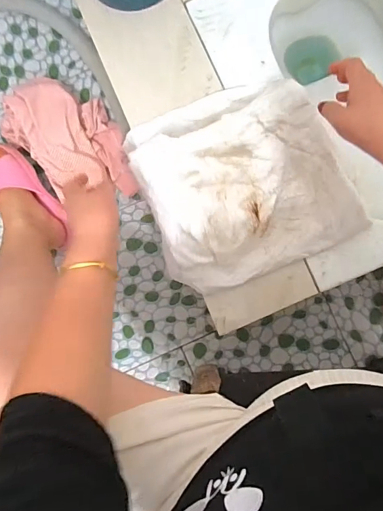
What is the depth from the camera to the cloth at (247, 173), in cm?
57.7
